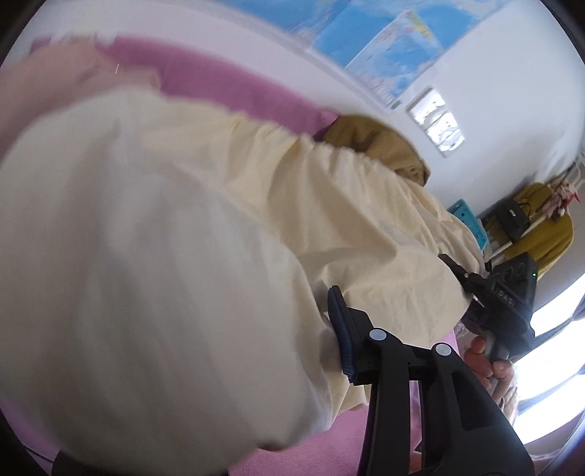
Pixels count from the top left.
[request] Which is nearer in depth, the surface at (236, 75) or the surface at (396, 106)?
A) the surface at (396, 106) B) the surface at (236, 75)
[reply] B
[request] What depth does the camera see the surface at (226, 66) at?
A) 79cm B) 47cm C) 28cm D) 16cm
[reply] C
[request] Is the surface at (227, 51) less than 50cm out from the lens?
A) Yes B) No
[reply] A
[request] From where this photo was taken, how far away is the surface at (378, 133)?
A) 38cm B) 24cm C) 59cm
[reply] A
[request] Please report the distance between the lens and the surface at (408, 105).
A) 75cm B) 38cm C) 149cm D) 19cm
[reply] B
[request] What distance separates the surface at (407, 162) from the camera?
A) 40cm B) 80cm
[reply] A
